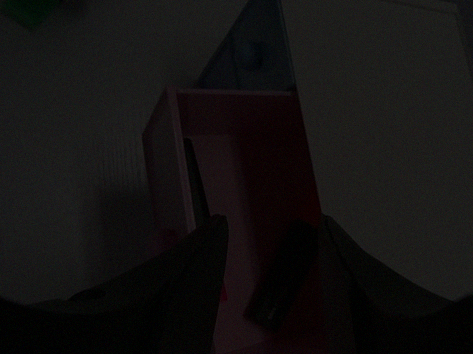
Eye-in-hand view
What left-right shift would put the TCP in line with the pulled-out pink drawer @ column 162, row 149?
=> left 0.062 meters
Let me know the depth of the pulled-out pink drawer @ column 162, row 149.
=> 0.212 meters
